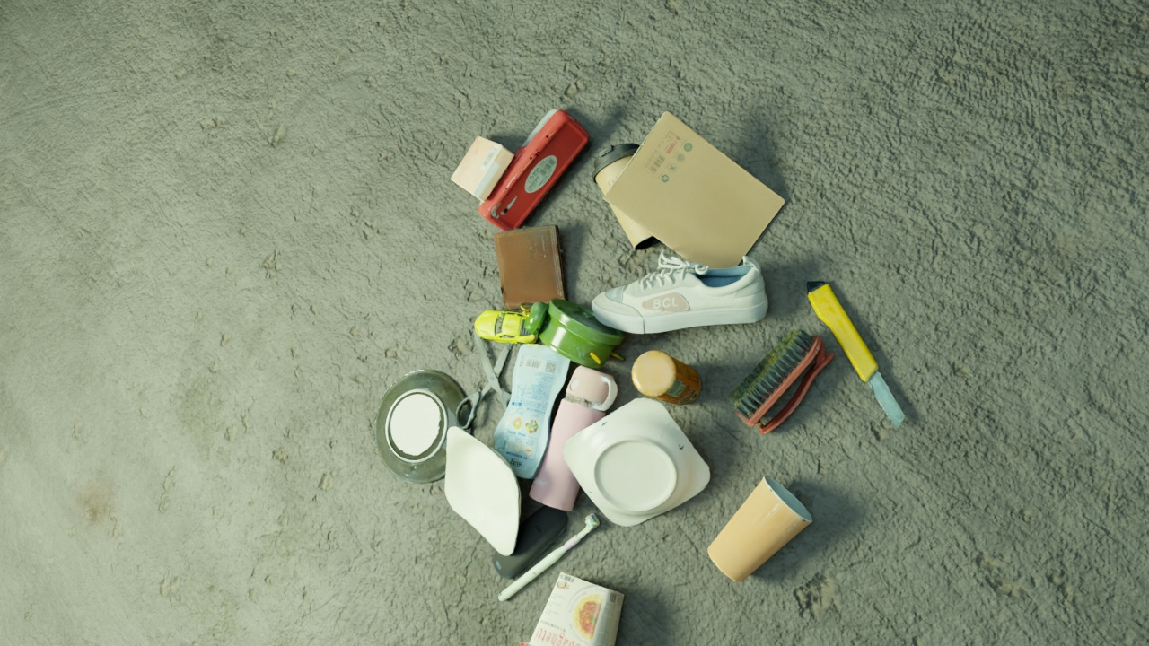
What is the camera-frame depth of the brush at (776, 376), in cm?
107.2
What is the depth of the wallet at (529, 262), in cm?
124.2
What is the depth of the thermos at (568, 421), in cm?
115.3
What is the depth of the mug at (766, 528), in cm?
104.4
